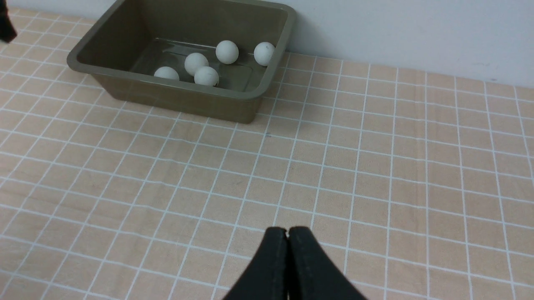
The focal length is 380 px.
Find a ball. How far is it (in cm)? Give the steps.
Pixel: (227, 51)
Endpoints: (215, 52), (238, 52)
Apparent span = 238 - 215 = 23 px
True span ≈ 3.9 cm
Depth = focal length × true span / apparent span = 380 × 3.9 / 23 = 64.4 cm
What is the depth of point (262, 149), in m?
0.560
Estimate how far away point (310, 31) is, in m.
0.656
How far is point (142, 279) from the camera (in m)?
0.446
